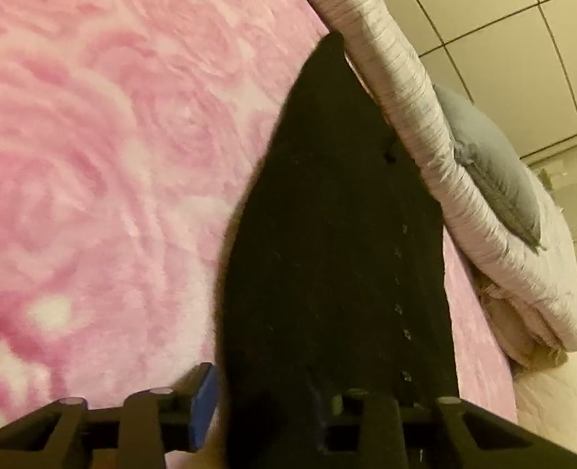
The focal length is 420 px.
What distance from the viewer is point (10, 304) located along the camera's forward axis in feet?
0.320

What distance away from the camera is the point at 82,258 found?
0.416 ft

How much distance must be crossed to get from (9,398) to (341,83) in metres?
0.523

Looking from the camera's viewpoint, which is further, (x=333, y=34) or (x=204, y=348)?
(x=333, y=34)

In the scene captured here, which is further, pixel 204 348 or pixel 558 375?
pixel 558 375

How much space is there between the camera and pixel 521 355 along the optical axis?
1.158m

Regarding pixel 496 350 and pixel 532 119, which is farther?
pixel 532 119

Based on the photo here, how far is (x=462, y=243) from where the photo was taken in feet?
3.041

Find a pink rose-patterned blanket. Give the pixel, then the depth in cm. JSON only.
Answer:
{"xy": [49, 169], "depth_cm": 12.7}

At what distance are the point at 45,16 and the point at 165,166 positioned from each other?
0.097 meters

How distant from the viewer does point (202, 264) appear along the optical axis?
0.596ft

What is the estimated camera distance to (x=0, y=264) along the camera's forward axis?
9.9 centimetres

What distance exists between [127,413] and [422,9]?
226.2 centimetres

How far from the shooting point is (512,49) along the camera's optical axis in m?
1.855

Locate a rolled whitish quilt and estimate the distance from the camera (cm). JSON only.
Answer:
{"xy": [416, 103], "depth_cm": 75.3}

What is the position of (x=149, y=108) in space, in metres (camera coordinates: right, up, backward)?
(-0.068, 0.064, -0.193)

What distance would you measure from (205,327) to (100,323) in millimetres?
51

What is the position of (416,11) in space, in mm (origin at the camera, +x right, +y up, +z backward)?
(668, 1162, -1860)

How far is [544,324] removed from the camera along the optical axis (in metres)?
1.049
